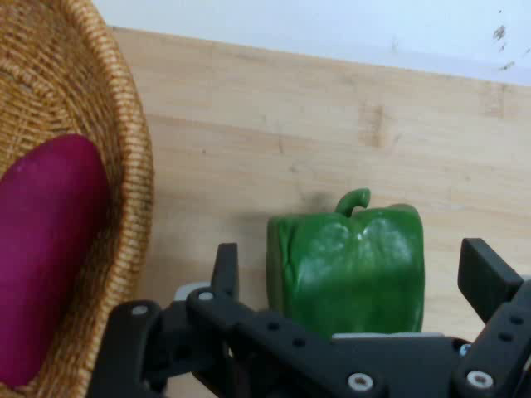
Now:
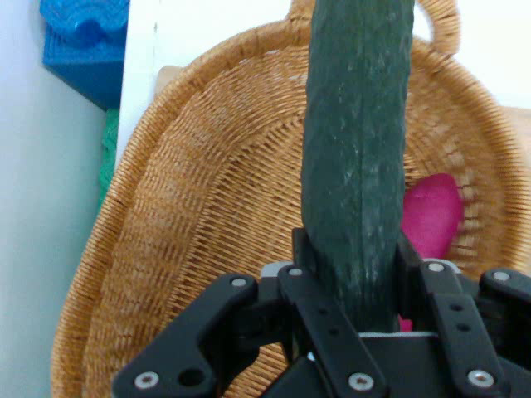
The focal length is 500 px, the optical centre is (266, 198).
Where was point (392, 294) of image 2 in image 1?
out of view
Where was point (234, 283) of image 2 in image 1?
on the gripper
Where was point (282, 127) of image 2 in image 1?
out of view
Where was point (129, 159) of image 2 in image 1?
out of view
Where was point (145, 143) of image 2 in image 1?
out of view
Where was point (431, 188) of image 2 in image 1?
[46, 157]
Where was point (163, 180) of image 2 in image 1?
out of view
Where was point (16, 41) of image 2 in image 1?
out of view
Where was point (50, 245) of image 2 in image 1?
out of view
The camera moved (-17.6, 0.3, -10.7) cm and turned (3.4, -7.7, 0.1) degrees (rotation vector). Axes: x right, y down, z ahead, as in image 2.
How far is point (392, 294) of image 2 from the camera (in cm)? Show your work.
Match in image 1: out of view, so can't triangulate
Estimated depth ≈ 16.4 cm
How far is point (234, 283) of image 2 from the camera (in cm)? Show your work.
Match in image 1: it moves with the camera, so can't triangulate
Estimated depth ≈ 14.4 cm
